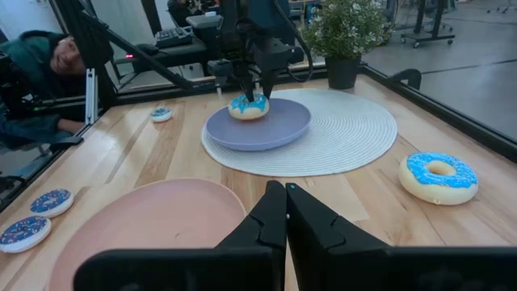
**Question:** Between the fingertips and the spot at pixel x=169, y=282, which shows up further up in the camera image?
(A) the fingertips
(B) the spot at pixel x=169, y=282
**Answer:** A

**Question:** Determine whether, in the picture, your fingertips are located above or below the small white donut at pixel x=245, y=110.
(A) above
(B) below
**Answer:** B

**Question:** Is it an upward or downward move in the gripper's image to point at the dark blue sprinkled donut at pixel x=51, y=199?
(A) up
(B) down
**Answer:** B

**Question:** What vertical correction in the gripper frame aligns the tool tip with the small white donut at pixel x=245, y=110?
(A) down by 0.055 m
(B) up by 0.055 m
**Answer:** A

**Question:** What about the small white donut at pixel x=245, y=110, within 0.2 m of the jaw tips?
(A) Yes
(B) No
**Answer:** B

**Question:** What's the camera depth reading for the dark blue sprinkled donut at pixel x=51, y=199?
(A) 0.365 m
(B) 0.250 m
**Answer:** A

